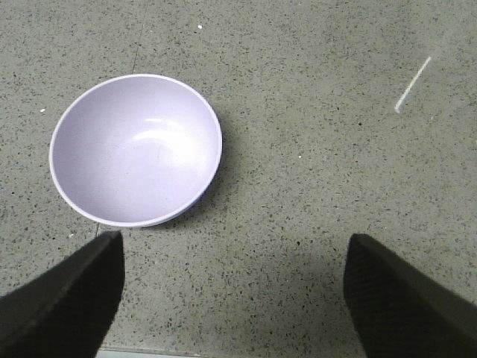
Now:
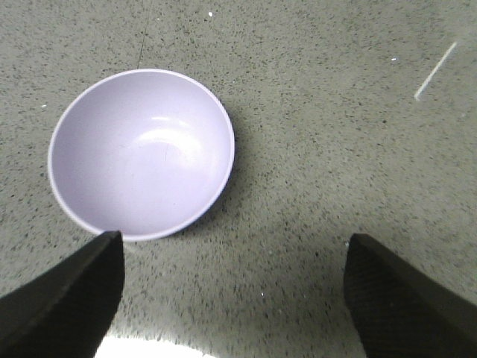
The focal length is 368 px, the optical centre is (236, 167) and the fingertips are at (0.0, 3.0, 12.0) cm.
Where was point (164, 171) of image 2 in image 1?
[156, 169]
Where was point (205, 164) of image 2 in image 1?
[195, 163]
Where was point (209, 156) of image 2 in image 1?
[198, 155]
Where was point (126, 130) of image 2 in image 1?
[121, 131]
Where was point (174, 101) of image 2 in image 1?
[167, 104]
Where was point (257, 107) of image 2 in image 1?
[243, 111]
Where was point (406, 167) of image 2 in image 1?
[380, 164]
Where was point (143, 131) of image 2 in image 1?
[137, 132]
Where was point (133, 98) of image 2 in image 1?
[128, 101]
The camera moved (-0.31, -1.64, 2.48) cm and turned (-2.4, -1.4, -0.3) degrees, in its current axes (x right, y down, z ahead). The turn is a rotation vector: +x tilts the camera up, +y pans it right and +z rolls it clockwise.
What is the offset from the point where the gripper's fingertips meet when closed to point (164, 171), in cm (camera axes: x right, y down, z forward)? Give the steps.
Match in image 1: (156, 169)
Lens distortion: small
Corrected for the turn = (156, 169) rotated by (2.4, 1.4, 0.3) degrees = (165, 153)
Disparity in y = 153 - 171 = -18 px
Pixels from centre = 153 - 167 = -14 px
Depth = (focal length * move down - pixels from centre * move ahead) / disparity = (368 * (-1.64) - (-14) * 2.48) / (-18) = (-603.52 - (-34.72)) / (-18) = -568.8 / (-18) = 31.6 cm
Right of the camera = (x - centre x) * depth / focal length = (164 - 236) * 31.6 / 368 = -6.2 cm
Down from the camera = (y - centre y) * depth / focal length = (171 - 167) * 31.6 / 368 = 0.3 cm
Offset = (right, down, depth) - fingertips = (-6.2, 0.3, 31.6) - (0.0, 3.0, 12.0) = (-6.2, -2.7, 19.6) cm
Between the fingers? no
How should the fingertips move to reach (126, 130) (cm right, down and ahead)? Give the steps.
Match in image 1: (121, 131)
Lens distortion: small
Corrected for the turn = (121, 131) rotated by (2.4, 1.4, 0.3) degrees = (130, 115)
Disparity in y = 115 - 130 = -15 px
Pixels from centre = 115 - 167 = -52 px
Depth = (focal length * move down - pixels from centre * move ahead) / disparity = (368 * (-1.64) - (-52) * 2.48) / (-15) = (-603.52 - (-128.96)) / (-15) = -474.56 / (-15) = 31.6 cm
Right of the camera = (x - centre x) * depth / focal length = (126 - 236) * 31.6 / 368 = -9.4 cm
Down from the camera = (y - centre y) * depth / focal length = (130 - 167) * 31.6 / 368 = -3.2 cm
Offset = (right, down, depth) - fingertips = (-9.4, -3.2, 31.6) - (0.0, 3.0, 12.0) = (-9.4, -6.2, 19.6) cm
Between the fingers? no
